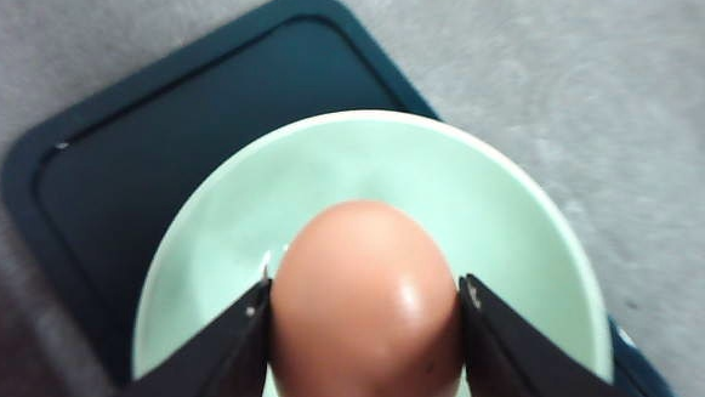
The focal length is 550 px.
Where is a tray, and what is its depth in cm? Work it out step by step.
Location: (187, 140)
Edges: (49, 280), (355, 19)
Apparent size = √((355 − 49)² + (280 − 19)²) = 402 px
Physical size ≈ 16.8 cm
Distance from the camera = focal length × physical size / apparent size = 550 × 16.8 / 402 = 23.0 cm
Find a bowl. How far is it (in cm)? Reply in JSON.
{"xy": [501, 213], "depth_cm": 19.4}
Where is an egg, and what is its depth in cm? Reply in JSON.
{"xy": [367, 324], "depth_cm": 10.3}
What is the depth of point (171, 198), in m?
0.224
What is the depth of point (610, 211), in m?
0.257
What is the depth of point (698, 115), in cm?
28.3
